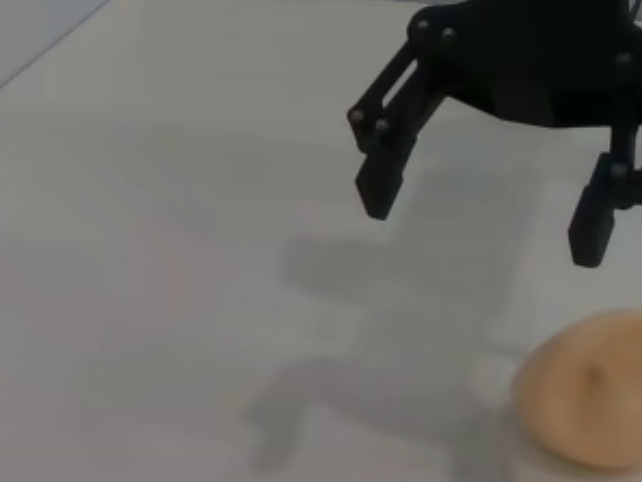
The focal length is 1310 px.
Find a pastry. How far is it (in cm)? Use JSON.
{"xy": [606, 390], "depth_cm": 47.8}
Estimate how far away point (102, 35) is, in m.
0.916
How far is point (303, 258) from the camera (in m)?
0.633
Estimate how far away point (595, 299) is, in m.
0.598
